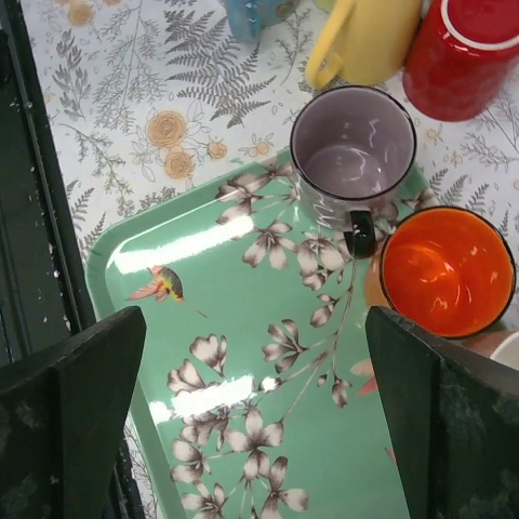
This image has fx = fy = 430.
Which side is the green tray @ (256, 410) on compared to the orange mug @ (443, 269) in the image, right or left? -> Left.
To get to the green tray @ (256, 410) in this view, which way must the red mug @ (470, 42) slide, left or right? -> Left.
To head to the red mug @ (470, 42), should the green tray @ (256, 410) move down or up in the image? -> Up.
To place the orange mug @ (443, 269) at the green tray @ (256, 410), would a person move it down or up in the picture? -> Down.
